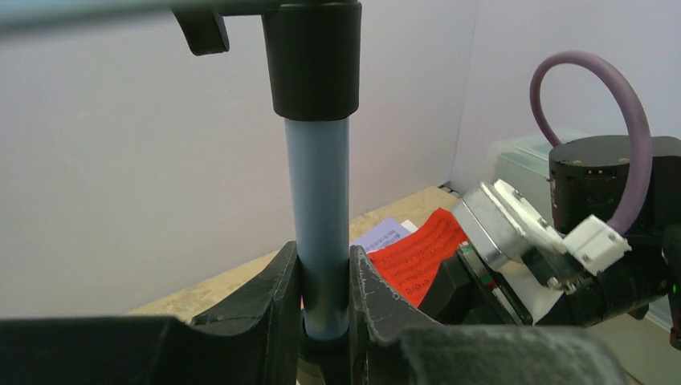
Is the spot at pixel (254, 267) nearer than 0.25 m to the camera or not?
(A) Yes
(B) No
B
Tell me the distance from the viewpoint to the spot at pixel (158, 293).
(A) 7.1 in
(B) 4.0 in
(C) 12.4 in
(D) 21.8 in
D
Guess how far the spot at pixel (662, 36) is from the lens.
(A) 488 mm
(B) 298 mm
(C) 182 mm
A
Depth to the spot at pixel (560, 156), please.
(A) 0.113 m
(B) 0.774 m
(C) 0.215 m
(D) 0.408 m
C
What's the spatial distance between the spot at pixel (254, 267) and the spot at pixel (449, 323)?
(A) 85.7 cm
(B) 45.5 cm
B
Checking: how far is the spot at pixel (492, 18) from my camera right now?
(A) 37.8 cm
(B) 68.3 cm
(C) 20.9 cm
B
